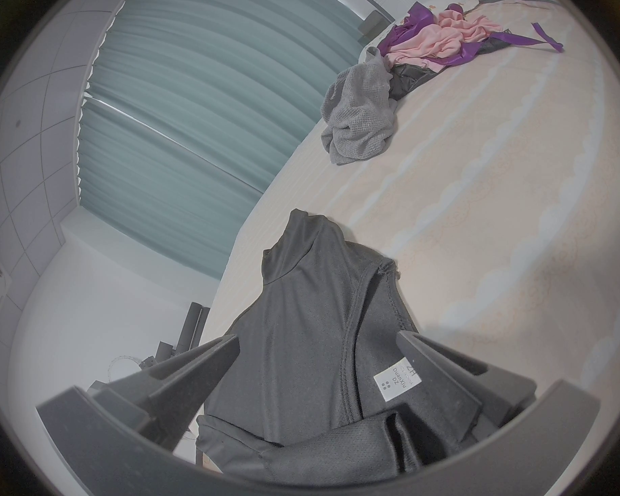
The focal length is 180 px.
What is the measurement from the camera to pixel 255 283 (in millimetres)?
409

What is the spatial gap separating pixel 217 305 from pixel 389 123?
943mm

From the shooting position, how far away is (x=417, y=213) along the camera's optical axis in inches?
5.49

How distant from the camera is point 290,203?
48.5 cm

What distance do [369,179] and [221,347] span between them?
0.781 feet

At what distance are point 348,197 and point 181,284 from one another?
2.590 m

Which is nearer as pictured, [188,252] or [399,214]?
[399,214]

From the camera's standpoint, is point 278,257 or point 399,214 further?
point 278,257

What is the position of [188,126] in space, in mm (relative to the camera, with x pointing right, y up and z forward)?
(-1044, 1039, 1132)

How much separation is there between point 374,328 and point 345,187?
0.692 ft

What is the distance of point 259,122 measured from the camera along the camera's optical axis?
1.209m

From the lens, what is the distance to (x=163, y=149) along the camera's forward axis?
1.202 metres

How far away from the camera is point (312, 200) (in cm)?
35.6

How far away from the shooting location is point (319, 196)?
334 millimetres

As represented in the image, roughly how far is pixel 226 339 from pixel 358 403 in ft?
0.338

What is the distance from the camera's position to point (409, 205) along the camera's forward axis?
0.493 feet

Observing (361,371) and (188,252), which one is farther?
(188,252)

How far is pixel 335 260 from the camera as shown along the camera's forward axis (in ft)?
0.614

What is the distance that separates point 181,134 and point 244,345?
1775mm

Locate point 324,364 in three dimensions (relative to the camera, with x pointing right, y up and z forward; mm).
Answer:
(13, -105, 139)

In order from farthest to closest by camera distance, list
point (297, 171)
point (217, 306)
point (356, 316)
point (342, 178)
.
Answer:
point (217, 306)
point (297, 171)
point (342, 178)
point (356, 316)

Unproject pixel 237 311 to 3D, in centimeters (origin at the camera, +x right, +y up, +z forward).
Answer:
(-20.0, -17.5, 44.5)

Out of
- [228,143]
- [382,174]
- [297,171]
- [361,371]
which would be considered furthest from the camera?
[228,143]
